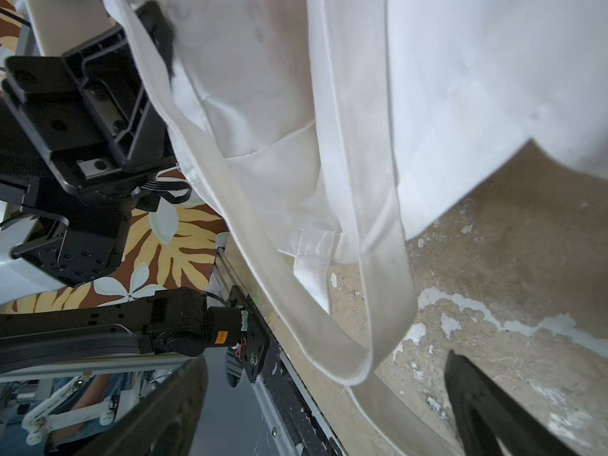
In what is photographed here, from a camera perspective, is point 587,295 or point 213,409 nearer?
point 587,295

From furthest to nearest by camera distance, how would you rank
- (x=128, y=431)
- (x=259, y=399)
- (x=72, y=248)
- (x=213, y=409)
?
1. (x=213, y=409)
2. (x=259, y=399)
3. (x=72, y=248)
4. (x=128, y=431)

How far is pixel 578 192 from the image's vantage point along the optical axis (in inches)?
5.47

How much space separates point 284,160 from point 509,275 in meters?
0.169

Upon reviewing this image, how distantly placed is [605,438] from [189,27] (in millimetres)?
282

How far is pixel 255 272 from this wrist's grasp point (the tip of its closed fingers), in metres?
0.055

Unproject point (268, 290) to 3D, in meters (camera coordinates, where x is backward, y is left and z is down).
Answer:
(-0.132, 0.017, 0.030)

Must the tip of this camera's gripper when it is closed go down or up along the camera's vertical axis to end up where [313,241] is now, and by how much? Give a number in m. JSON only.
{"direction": "up", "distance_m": 0.042}

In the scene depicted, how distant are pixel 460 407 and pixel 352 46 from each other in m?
0.124

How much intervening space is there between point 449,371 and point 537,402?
10.7cm

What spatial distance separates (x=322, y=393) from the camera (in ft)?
0.948

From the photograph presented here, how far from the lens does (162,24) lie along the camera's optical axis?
4.97 inches

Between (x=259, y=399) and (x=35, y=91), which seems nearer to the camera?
(x=35, y=91)

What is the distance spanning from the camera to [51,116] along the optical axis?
0.158 meters

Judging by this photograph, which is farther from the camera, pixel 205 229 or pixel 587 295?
pixel 205 229

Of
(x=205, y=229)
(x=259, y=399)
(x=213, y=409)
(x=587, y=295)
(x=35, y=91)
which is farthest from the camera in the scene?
(x=205, y=229)

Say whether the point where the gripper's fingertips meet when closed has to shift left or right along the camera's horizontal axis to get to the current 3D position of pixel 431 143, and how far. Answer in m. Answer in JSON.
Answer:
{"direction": "right", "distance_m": 0.033}

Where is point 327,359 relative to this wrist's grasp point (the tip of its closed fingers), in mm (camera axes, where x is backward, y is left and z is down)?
(-38, -5, 13)

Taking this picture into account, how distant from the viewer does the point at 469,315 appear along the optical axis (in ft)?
0.576

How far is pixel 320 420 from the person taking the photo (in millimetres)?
283

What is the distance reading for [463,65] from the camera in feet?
0.203

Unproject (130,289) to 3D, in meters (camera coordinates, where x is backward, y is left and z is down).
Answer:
(-0.656, 0.417, 0.140)

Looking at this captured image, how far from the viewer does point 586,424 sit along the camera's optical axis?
0.121 metres

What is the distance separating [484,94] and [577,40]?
0.017 m

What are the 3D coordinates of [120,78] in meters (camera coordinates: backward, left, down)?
(-0.163, 0.110, -0.084)

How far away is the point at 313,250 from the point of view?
0.562 ft

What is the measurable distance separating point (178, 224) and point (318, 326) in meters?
0.629
